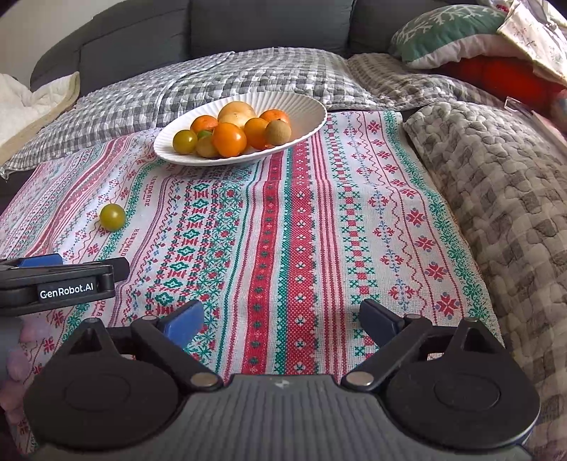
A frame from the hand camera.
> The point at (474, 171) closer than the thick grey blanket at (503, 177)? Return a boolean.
false
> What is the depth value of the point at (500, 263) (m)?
0.153 m
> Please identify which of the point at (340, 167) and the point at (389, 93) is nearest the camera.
the point at (340, 167)
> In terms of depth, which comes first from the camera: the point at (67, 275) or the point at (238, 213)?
the point at (67, 275)
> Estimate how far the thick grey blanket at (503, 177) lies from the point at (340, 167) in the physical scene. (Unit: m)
0.166 m
